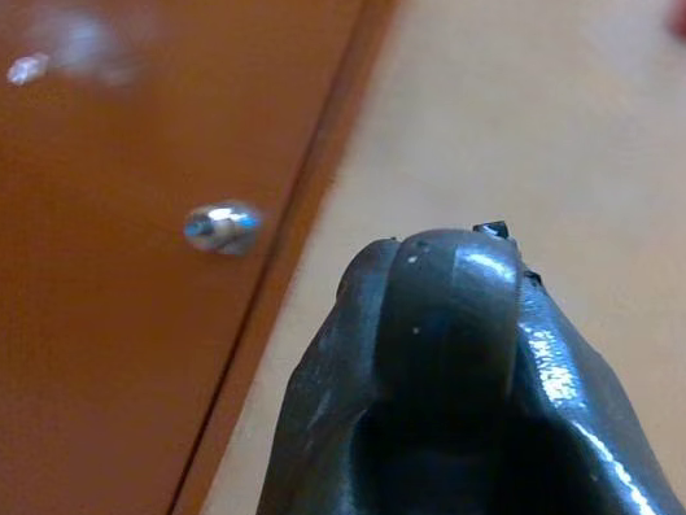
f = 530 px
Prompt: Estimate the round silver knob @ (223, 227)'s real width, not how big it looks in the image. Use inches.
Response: Roughly 2.1 in.

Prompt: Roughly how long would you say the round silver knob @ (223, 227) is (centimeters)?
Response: Roughly 7.8 cm.

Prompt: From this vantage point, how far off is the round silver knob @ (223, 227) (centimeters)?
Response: Roughly 54.5 cm.

